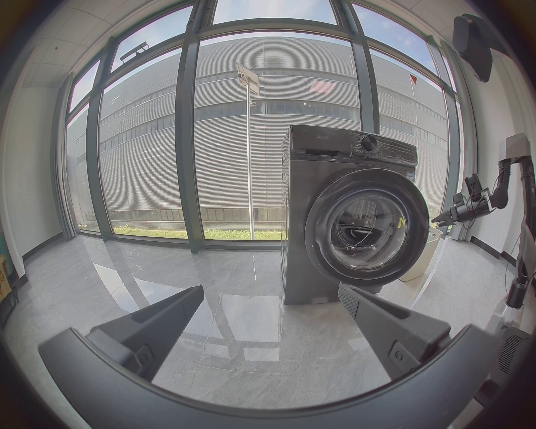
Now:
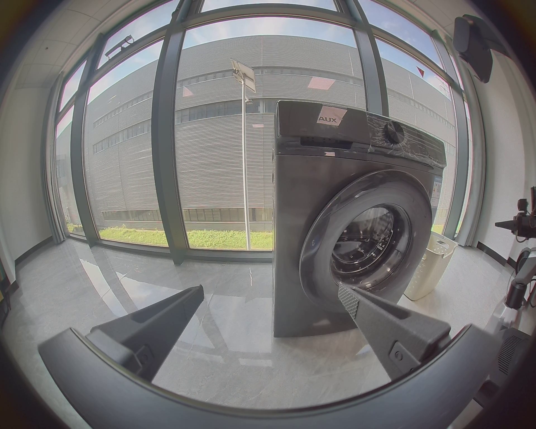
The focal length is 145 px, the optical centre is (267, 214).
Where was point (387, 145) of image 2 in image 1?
[363, 152]
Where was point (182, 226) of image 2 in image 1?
[199, 219]
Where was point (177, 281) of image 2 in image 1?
[194, 267]
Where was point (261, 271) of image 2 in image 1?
[272, 257]
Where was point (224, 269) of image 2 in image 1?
[238, 256]
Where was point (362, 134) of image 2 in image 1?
[346, 146]
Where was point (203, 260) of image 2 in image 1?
[218, 249]
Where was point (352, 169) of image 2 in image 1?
[339, 169]
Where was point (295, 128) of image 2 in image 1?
[302, 143]
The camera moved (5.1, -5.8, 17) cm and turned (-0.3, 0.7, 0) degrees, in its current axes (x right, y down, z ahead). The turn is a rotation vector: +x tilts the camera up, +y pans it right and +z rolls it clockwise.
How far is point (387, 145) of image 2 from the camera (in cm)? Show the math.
Same point in image 1: (363, 152)
Lens distortion: too large to triangulate
Depth ≈ 26.2 cm
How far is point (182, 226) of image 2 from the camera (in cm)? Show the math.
Same point in image 1: (199, 219)
Lens distortion: too large to triangulate
Depth ≈ 104.1 cm
